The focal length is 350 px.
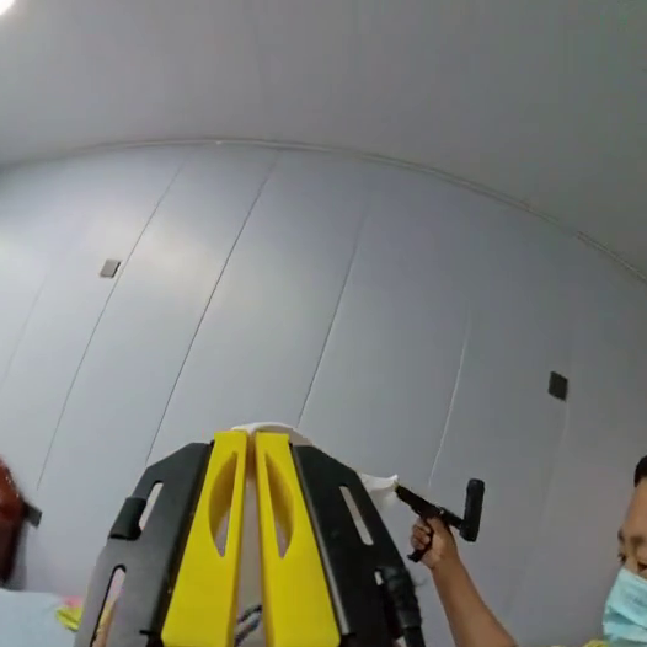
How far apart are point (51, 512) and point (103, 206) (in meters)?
1.737

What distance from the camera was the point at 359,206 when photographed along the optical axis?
5.684 feet

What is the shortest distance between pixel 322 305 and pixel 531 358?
936 mm

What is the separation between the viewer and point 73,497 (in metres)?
1.094

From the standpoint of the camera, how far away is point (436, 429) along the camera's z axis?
4.221 ft

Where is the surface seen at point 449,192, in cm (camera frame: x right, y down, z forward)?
(66.5, -71.0, 179.9)

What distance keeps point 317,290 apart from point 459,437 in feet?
2.698

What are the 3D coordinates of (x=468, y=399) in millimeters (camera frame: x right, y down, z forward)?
(587, 267, 1341)

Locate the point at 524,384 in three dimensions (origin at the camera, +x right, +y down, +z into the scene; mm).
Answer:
(863, 197, 1375)

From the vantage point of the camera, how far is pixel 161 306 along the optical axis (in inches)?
58.62

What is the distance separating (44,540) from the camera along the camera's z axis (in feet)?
3.274

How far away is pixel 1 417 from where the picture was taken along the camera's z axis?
1242 millimetres

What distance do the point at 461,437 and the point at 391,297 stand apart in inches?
25.00

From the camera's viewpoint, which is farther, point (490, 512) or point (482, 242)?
point (482, 242)

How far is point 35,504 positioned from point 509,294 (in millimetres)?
2418

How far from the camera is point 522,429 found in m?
1.293

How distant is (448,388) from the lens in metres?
1.357

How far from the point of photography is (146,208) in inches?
69.92

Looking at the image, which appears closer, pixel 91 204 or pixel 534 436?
pixel 534 436

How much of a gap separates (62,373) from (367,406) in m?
1.410
